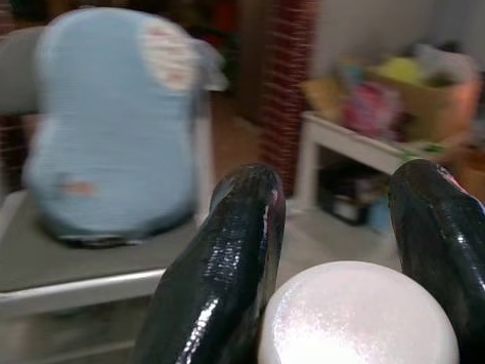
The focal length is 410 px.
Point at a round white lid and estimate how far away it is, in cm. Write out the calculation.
Position in the image: (357, 339)
Edges: (262, 333), (453, 333)
Span in the image = 453 - 262 = 191 px
Actual span ≈ 2.9 cm
Depth = focal length * actual span / span in the image = 410 * 2.9 / 191 = 6.2 cm
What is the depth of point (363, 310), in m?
0.06
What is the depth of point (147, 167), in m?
0.81
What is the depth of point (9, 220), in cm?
81.0
